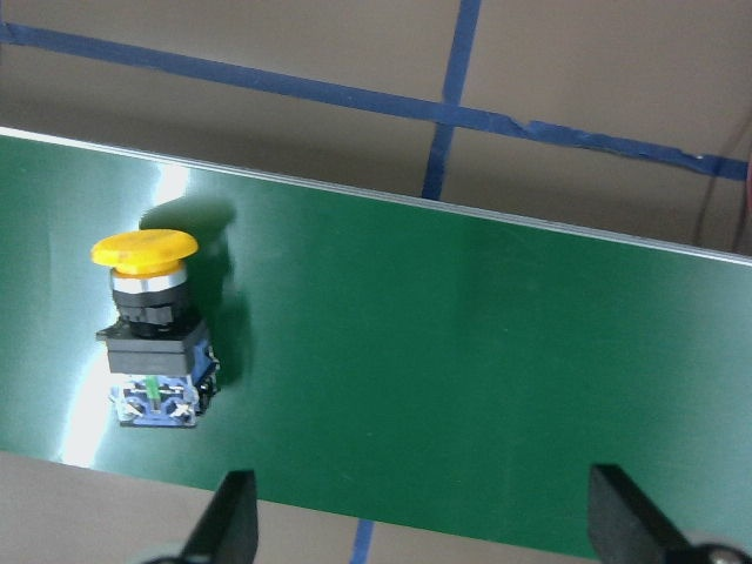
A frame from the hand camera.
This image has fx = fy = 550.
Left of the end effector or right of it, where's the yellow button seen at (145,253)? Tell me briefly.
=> Confirmed: left.
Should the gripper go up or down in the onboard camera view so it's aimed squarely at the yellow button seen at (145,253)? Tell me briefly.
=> Up from the camera's view.
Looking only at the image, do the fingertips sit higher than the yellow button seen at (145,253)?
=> No.
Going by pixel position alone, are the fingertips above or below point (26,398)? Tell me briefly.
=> In the picture, the fingertips are below point (26,398).
